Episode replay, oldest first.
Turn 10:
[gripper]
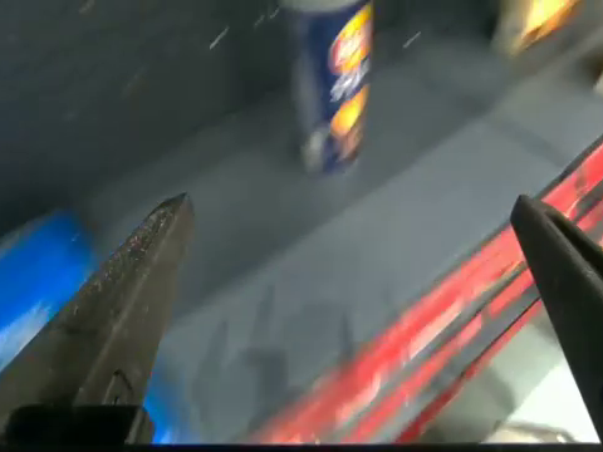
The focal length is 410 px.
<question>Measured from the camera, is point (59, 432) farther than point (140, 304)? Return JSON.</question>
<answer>{"answer": false}</answer>
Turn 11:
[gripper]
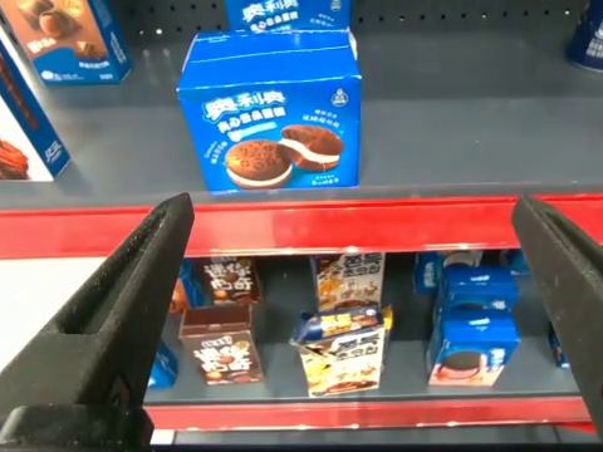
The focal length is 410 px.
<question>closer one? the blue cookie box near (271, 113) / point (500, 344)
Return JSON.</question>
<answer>{"answer": "blue cookie box near (271, 113)"}</answer>
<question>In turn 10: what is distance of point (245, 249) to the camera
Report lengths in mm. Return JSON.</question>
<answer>{"answer_mm": 414}</answer>
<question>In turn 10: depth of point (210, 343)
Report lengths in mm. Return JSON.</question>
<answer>{"answer_mm": 363}</answer>
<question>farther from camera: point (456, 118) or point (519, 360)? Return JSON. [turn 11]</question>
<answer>{"answer": "point (519, 360)"}</answer>
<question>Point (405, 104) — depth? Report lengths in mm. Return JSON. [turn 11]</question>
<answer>{"answer_mm": 357}</answer>
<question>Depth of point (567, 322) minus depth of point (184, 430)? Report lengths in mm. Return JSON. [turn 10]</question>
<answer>{"answer_mm": -230}</answer>
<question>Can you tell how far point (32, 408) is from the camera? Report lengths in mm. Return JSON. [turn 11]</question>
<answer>{"answer_mm": 65}</answer>
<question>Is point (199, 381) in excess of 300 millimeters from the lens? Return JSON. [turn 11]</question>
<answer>{"answer": true}</answer>
